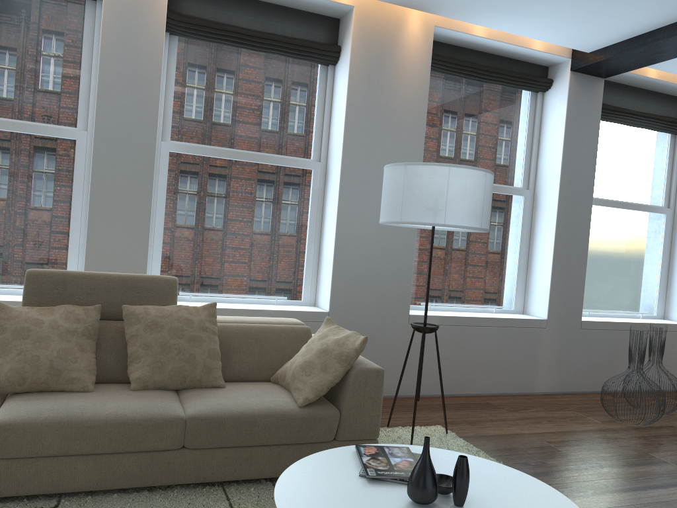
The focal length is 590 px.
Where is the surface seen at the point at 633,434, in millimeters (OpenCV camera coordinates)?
(2144, 1311, 4268)

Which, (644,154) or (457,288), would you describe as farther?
(644,154)

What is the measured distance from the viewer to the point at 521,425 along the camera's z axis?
4.25m

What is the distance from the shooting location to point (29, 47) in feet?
13.1

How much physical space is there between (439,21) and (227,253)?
2.50 meters

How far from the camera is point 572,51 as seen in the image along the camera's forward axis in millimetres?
5182

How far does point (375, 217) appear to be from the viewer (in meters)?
4.59

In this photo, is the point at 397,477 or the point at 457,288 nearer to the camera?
the point at 397,477

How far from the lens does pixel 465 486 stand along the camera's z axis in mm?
1881

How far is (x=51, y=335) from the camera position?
288 cm

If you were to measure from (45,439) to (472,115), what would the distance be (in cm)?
424

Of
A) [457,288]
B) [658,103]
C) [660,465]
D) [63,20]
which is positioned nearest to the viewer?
[660,465]

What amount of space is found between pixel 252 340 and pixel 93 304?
0.89 metres

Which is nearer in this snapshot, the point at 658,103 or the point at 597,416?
the point at 597,416

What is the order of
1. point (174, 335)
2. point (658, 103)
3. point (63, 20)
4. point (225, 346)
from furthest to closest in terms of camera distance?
point (658, 103) → point (63, 20) → point (225, 346) → point (174, 335)

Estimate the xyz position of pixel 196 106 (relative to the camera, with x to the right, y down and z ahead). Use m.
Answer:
(-1.07, -1.11, 4.42)

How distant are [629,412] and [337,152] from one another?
10.6 feet

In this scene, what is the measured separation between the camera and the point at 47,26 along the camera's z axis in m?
4.03

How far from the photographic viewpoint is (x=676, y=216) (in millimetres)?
6166

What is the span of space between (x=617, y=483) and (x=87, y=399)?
2.87 m

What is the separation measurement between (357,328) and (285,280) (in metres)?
0.69

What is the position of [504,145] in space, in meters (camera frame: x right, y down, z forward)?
(1.54, -1.00, 5.43)

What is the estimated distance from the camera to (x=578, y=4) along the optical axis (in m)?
4.06
